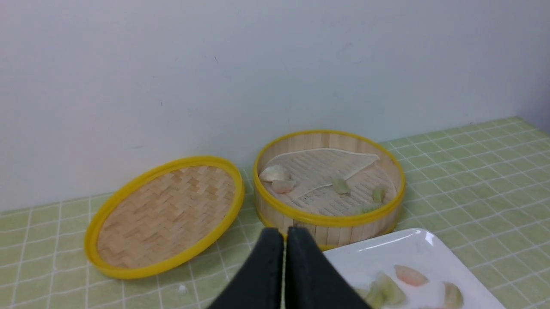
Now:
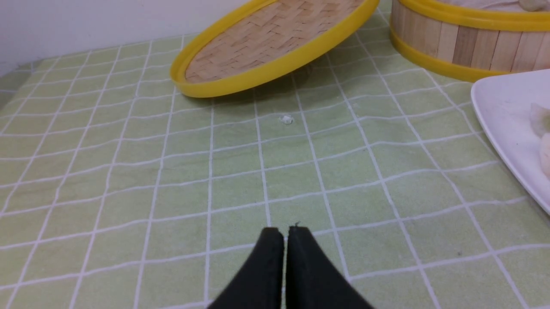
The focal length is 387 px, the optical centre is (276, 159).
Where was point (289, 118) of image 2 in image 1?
[184, 288]
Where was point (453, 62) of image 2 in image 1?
hidden
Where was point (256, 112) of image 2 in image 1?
[158, 283]
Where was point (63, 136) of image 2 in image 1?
out of view
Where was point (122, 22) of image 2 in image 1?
[34, 191]
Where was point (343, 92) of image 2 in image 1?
[222, 261]
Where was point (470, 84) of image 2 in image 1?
hidden
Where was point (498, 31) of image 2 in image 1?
[315, 225]
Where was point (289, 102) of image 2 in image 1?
[183, 272]
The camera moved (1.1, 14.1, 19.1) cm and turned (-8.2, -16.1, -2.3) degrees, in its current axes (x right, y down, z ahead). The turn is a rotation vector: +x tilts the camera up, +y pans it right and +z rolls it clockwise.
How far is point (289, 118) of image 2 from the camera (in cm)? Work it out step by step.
In image 1: (184, 288)
Lens distortion: small
Without the rotation = (184, 288) rotated by (8.2, 16.1, 2.3) degrees = (292, 225)
Disparity in y = 225 − 118 = 107 px
Pixels from centre = 225 − 159 = 66 px
Depth = (focal length × move down − pixels from centre × move ahead) / disparity = (387 × 14.1 − 66 × 19.1) / 107 = (5456.7 − 1260.6) / 107 = 4196.1 / 107 = 39.2 cm
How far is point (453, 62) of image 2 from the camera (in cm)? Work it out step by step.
In image 1: hidden, so can't triangulate
Depth ≈ 40.1 cm
